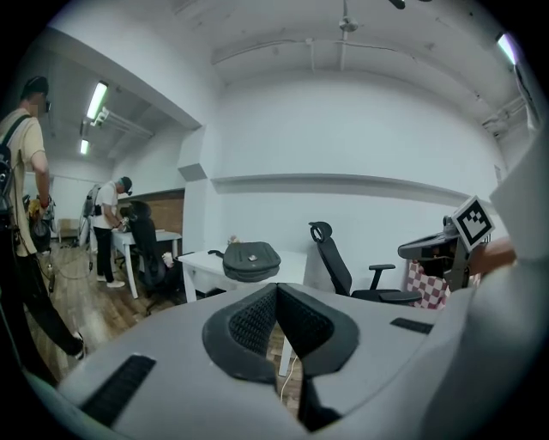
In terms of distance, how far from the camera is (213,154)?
1366 millimetres

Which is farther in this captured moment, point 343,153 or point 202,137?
point 202,137

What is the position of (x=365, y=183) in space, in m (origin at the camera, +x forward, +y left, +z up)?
(1.126, -0.914, 0.364)

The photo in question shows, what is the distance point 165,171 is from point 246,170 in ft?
5.189

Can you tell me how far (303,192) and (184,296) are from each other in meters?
1.847

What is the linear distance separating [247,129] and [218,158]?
18.63 inches

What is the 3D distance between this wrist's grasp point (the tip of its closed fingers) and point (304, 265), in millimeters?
745

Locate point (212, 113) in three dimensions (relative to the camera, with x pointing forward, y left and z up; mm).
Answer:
(1302, 816, 1370)

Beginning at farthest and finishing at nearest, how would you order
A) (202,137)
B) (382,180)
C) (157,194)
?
1. (157,194)
2. (202,137)
3. (382,180)

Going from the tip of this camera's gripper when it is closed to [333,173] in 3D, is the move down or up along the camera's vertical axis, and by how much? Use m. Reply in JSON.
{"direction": "up", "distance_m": 0.469}

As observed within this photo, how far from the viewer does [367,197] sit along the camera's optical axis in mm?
1120

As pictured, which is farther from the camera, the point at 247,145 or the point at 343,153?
the point at 247,145

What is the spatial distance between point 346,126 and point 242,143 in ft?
3.640

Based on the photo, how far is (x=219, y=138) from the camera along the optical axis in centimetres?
136.3

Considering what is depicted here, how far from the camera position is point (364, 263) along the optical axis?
3.629ft

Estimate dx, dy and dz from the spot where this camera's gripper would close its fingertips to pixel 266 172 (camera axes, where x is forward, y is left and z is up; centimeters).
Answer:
(110.2, 9.5, 51.3)

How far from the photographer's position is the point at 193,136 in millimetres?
1254

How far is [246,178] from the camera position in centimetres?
136.6

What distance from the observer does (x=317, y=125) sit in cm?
109.6

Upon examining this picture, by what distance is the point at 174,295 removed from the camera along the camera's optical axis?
1205mm

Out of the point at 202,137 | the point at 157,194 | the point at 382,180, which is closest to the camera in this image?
the point at 382,180

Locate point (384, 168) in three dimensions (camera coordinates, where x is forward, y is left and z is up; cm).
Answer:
(94.8, -102.2, 48.1)

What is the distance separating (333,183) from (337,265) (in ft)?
2.614

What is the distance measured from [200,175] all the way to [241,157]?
53.4cm

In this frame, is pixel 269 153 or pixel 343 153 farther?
pixel 269 153

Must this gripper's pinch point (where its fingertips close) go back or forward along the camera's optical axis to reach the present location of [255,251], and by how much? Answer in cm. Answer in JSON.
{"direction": "forward", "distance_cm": 73.5}

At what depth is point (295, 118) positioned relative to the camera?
1149 mm
